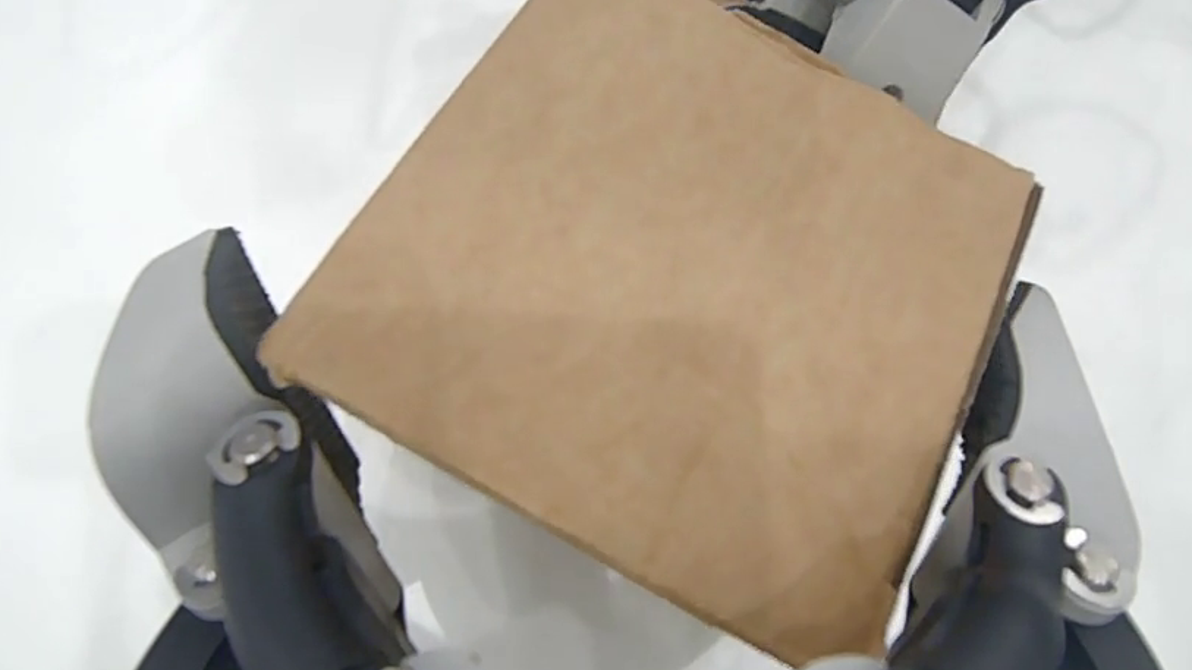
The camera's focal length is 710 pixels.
(1) How wide should I open the fingers to get around the cardboard seen at (x=670, y=286)? In centimetres, please. Leave out the unit.
Solution: 7.9
